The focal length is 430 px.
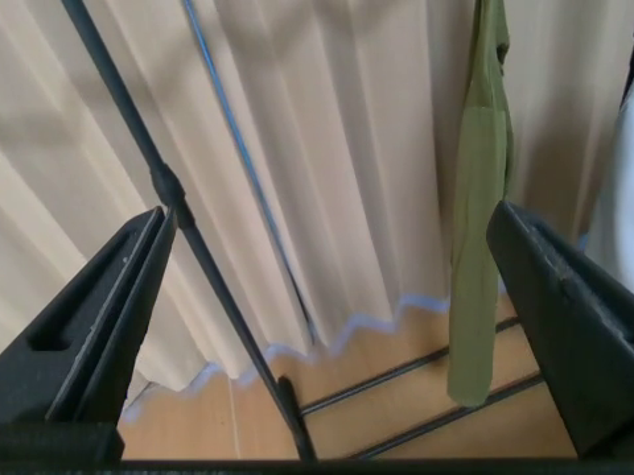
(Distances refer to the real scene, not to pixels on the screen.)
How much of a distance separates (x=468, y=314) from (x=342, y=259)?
50.8 centimetres

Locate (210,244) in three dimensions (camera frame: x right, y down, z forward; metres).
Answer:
(-0.257, 0.017, 1.036)

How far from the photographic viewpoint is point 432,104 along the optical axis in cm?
90.7

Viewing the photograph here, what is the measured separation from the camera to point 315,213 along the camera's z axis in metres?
1.052

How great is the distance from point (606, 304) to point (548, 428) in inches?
44.55

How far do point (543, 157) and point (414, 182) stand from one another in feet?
1.098

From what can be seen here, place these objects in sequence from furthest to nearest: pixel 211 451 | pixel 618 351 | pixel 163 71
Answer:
1. pixel 211 451
2. pixel 163 71
3. pixel 618 351

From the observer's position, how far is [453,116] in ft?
3.055

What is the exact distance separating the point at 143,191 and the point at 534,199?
38.32 inches

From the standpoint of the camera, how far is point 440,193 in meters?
1.060

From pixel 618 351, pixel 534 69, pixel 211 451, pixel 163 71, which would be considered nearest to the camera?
pixel 618 351

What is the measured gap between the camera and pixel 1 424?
84 mm

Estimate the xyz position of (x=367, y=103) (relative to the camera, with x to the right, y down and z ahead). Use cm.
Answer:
(10.6, -28.5, 92.8)

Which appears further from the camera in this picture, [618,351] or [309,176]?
[309,176]

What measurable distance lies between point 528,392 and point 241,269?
795mm

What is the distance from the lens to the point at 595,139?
3.504 ft

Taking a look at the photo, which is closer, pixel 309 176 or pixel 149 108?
pixel 149 108

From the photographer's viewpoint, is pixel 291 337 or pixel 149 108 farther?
pixel 291 337

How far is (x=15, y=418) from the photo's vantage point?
0.085 metres

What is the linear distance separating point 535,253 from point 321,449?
1.129 meters

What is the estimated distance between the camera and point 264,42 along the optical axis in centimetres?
77.9

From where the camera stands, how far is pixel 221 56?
72.4 cm

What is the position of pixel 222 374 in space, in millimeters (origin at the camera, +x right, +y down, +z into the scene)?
(-298, 428, 1349)
